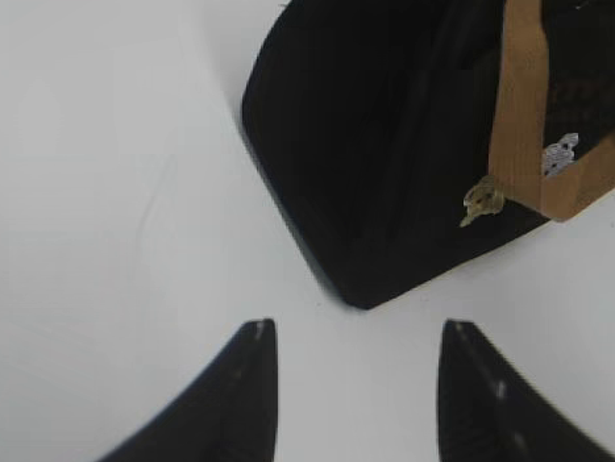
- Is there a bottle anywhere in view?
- No, there isn't.
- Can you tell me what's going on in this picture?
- A dark, bag-like item with a strap and small shiny metallic pieces lies on a pale surface, with two dark gripper fingers reaching in from the bottom.
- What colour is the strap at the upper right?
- Brown, or tan.
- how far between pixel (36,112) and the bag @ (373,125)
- Just about 210 mm.
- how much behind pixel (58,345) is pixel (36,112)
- Something like 67 mm.
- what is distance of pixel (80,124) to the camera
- It's about 401 mm away.
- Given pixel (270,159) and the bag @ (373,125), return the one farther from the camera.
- pixel (270,159)
